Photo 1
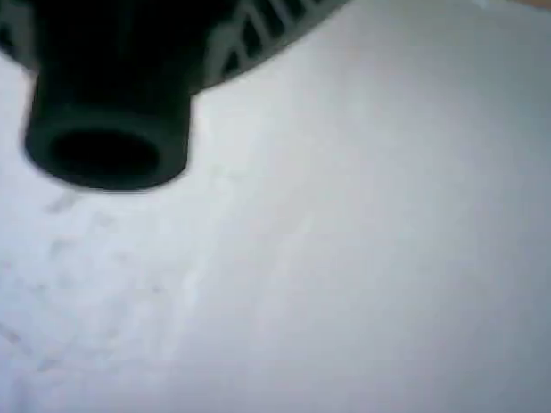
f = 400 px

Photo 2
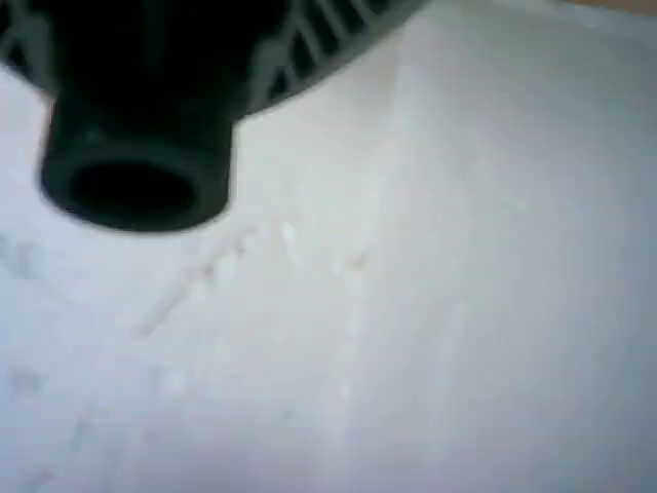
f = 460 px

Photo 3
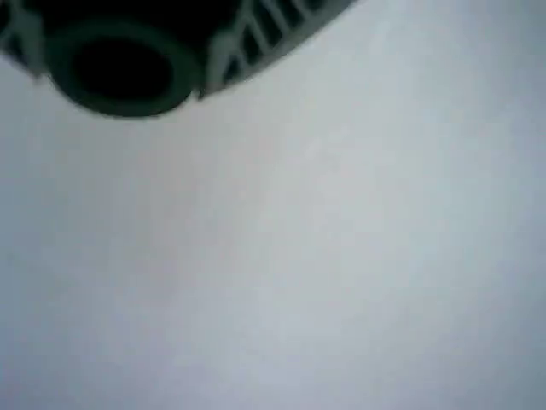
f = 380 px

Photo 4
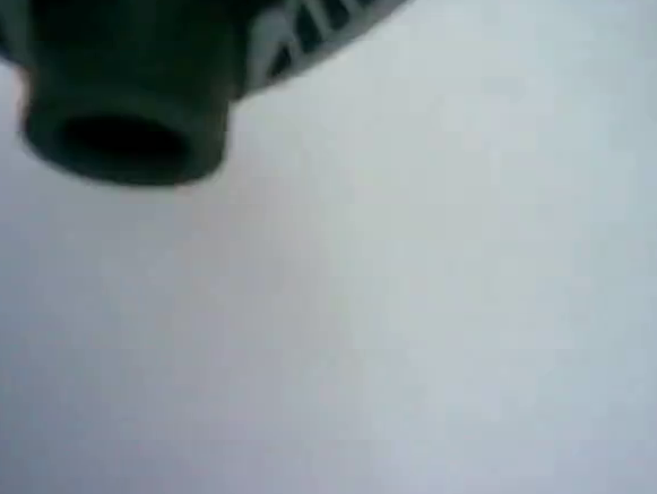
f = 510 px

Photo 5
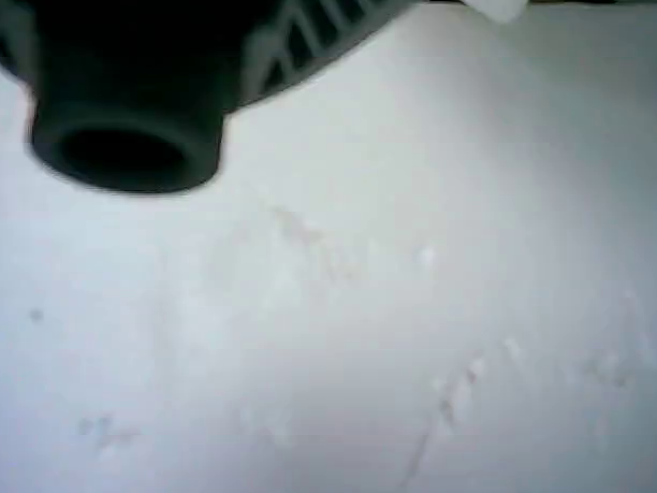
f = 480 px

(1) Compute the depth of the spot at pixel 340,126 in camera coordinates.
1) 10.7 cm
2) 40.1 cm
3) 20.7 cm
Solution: 3
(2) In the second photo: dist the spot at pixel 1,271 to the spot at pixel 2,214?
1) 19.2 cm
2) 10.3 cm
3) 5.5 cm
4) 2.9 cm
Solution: 4
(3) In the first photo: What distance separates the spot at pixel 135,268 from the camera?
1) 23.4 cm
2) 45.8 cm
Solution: 1
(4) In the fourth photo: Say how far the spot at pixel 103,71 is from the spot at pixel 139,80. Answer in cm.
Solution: 0.4 cm.
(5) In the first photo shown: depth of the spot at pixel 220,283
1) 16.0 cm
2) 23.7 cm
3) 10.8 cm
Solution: 2
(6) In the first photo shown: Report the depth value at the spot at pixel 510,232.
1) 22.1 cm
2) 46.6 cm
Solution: 1
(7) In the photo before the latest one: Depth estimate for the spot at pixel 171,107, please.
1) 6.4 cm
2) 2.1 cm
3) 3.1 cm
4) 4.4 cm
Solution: 1
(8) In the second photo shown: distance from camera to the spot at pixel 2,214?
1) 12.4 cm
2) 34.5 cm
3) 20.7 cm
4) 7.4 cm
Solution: 3
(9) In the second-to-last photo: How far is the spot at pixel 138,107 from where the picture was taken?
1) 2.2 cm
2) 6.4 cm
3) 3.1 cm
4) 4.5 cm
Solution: 2
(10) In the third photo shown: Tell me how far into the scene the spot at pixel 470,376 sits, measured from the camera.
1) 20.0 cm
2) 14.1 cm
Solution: 1
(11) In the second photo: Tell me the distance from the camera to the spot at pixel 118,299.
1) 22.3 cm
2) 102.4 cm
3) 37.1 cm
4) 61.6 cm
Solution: 1
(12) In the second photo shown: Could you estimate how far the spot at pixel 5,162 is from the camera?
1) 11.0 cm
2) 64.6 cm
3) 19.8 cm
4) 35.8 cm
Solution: 3
